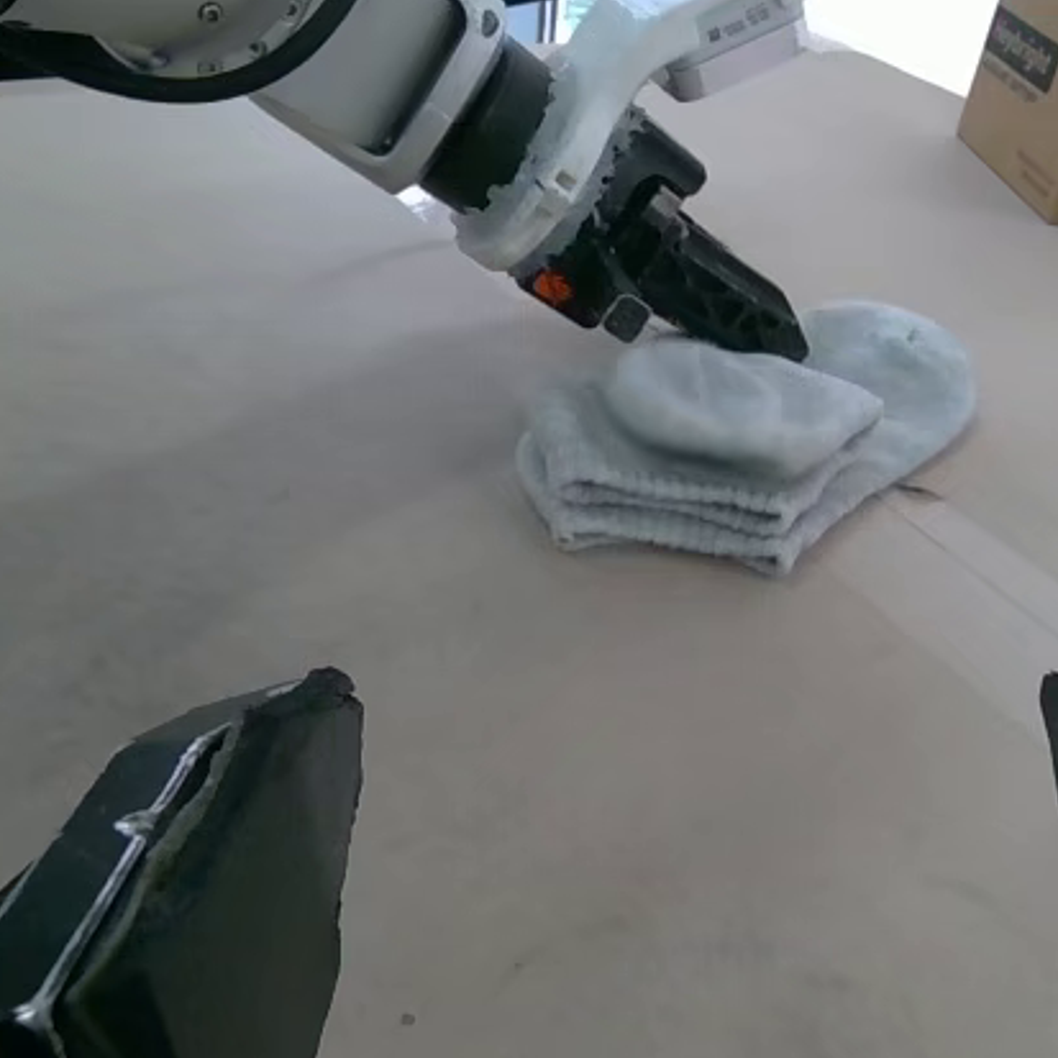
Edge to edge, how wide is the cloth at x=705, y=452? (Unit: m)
0.066
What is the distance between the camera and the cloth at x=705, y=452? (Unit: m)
0.278
